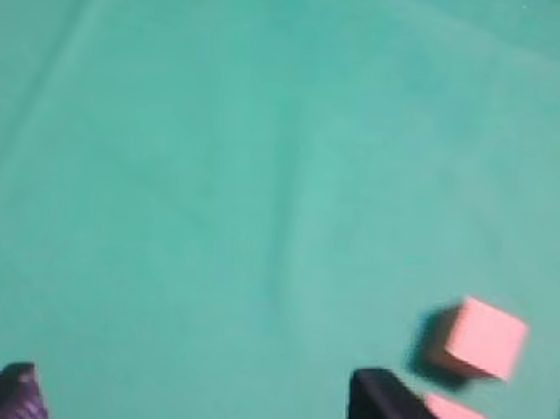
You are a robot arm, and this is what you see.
depth of the spot at (442,5) Answer: Depth: 47.7cm.
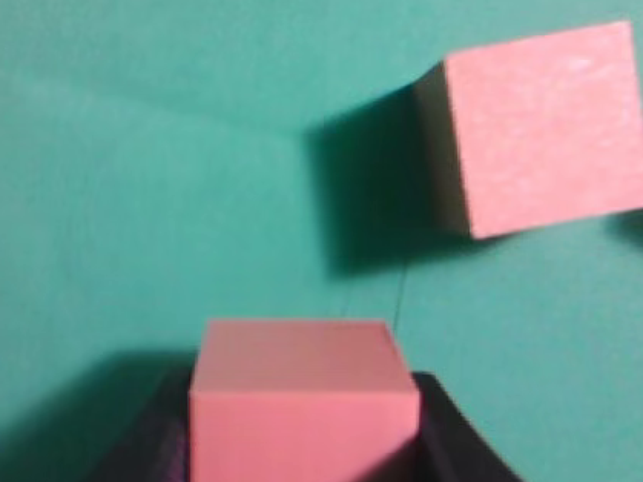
depth of the spot at (560,409) Answer: Depth: 15.8cm.
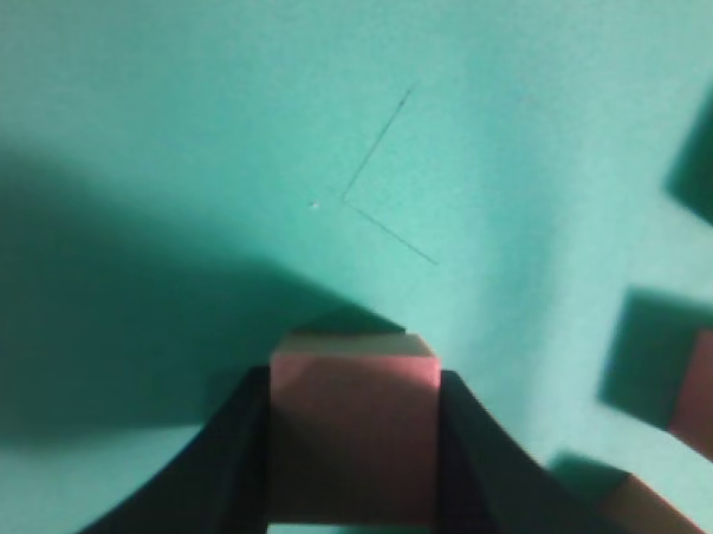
depth of the spot at (180,323) Answer: Depth: 12.6cm.
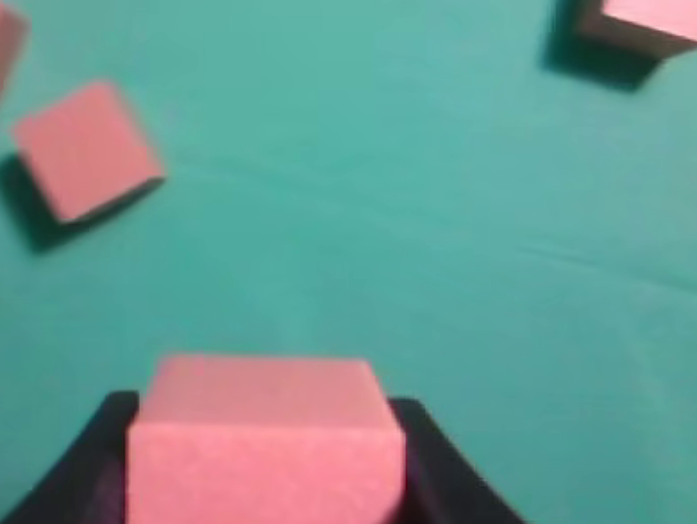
depth of the spot at (660,84) Answer: Depth: 28.0cm.
